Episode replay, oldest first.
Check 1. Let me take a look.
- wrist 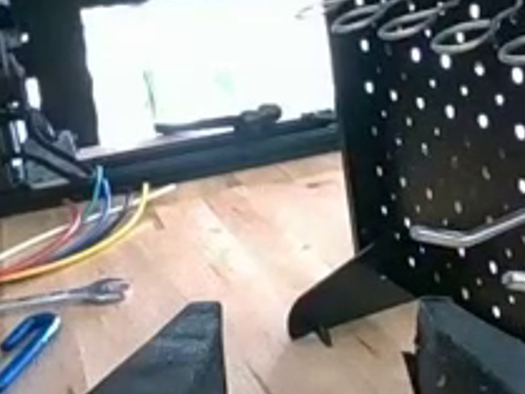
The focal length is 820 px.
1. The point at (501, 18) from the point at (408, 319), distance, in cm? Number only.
20.4
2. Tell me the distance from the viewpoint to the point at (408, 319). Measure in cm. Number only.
47.9
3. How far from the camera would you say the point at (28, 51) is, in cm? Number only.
106.3
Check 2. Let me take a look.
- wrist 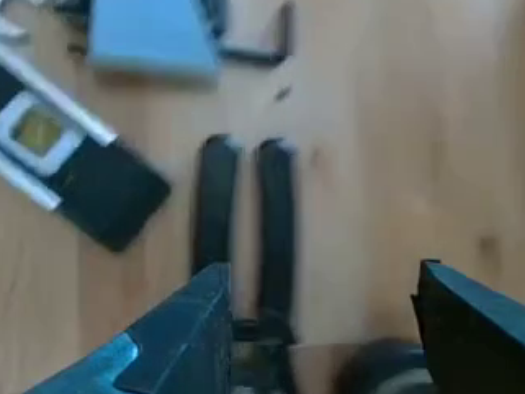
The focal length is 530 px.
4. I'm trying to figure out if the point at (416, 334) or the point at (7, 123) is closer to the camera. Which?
point at (7, 123)
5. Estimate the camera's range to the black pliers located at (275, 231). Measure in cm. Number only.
24.0
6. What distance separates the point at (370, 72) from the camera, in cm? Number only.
26.5
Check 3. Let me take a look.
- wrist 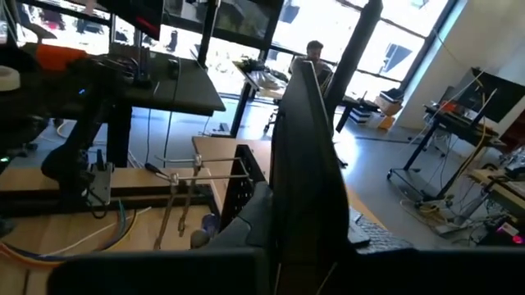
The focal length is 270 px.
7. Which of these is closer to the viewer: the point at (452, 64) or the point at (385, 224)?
point at (385, 224)
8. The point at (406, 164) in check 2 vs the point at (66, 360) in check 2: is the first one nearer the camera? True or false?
false
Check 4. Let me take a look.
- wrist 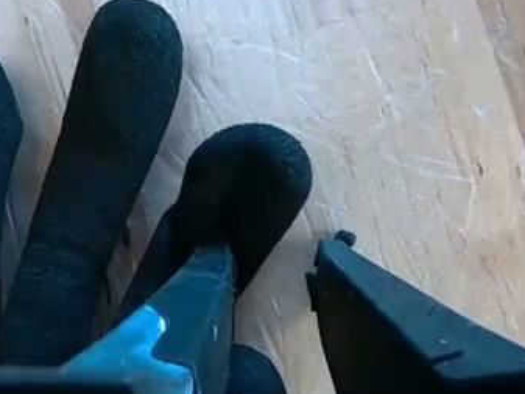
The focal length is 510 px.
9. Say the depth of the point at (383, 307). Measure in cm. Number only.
7.4
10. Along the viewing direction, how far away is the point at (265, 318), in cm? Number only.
11.3
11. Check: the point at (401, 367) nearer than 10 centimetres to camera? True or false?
true
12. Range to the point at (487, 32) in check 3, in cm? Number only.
399.8
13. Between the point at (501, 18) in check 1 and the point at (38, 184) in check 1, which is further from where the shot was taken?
point at (38, 184) in check 1
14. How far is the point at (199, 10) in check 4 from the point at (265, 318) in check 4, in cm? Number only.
7.0
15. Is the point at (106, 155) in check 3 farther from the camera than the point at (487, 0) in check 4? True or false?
true
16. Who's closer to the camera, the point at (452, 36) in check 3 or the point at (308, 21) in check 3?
point at (308, 21) in check 3
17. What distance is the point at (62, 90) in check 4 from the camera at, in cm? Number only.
11.0
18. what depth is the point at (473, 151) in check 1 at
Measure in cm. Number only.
38.7
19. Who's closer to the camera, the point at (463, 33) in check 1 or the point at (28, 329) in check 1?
point at (463, 33) in check 1
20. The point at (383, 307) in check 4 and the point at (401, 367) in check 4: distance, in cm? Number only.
1.0
